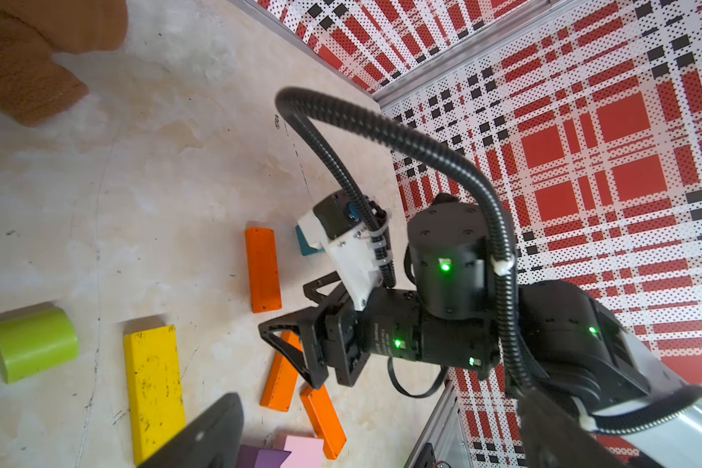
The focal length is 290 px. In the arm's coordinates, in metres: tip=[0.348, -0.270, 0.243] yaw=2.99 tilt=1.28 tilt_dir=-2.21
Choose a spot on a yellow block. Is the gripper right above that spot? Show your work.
Yellow block: at (151, 354)
Spot straight below the gripper: (113, 420)
Error right in the image ≈ 0.002 m
Error up in the image ≈ 0.041 m
Image right, in the arm's axes = (cos(yaw), sin(yaw)) = (cos(2.99), sin(2.99)) = (-0.989, 0.151)
Image up, in the arm's axes = (-sin(yaw), cos(yaw)) = (-0.151, -0.989)
Move = error right * image right + error up * image up = 0.002 * (-0.989, 0.151) + 0.041 * (-0.151, -0.989) = (-0.008, -0.040) m
Target = tip + move = (0.348, -0.270) + (-0.008, -0.040) = (0.340, -0.310) m
Distance to move = sqrt((-0.008)^2 + (-0.040)^2) = 0.041 m
Lined up (within 0.02 m)? 0.041 >= 0.02, so no
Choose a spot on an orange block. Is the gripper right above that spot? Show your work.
Orange block: at (261, 252)
Spot straight below the gripper: (113, 420)
Error right in the image ≈ 0.070 m
Error up in the image ≈ 0.154 m
Image right, in the arm's axes = (cos(yaw), sin(yaw)) = (cos(2.99), sin(2.99)) = (-0.989, 0.151)
Image up, in the arm's axes = (-sin(yaw), cos(yaw)) = (-0.151, -0.989)
Move = error right * image right + error up * image up = 0.070 * (-0.989, 0.151) + 0.154 * (-0.151, -0.989) = (-0.092, -0.142) m
Target = tip + move = (0.348, -0.270) + (-0.092, -0.142) = (0.256, -0.412) m
Distance to move = sqrt((-0.092)^2 + (-0.142)^2) = 0.169 m
Lined up (within 0.02 m)? 0.169 >= 0.02, so no
